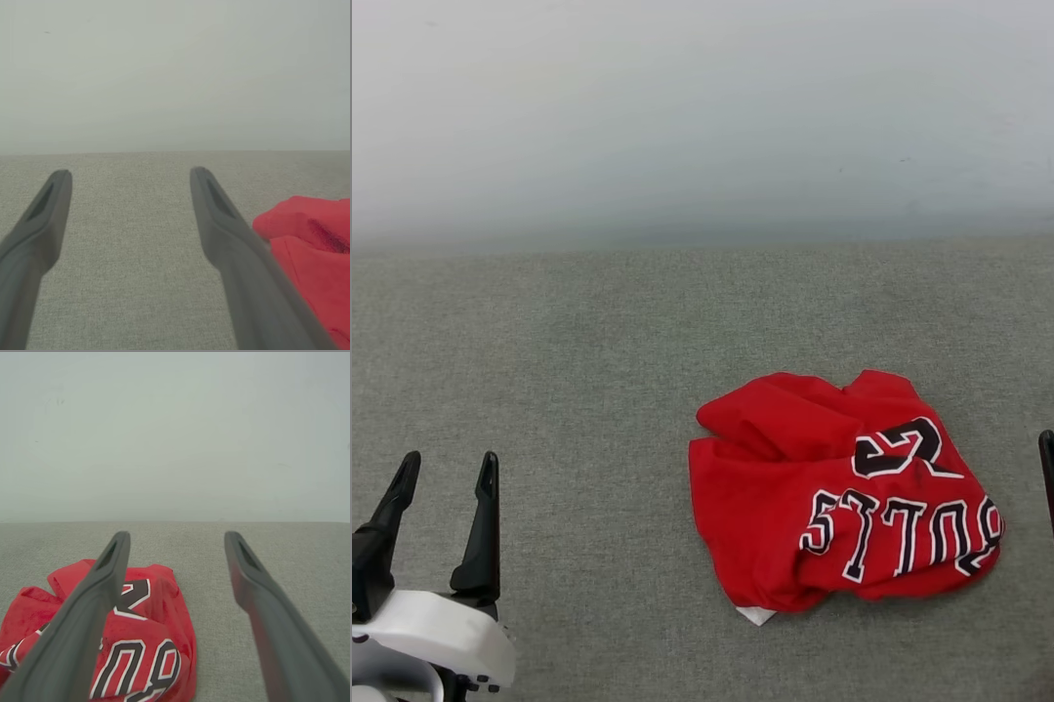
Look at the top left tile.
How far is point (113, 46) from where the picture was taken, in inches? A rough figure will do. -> Around 22 inches.
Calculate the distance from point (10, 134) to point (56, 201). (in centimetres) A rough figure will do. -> Around 61 centimetres.
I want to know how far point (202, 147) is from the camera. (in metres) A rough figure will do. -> I'd say 0.70 metres.
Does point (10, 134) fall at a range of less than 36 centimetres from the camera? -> No.
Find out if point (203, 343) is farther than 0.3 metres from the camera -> No.
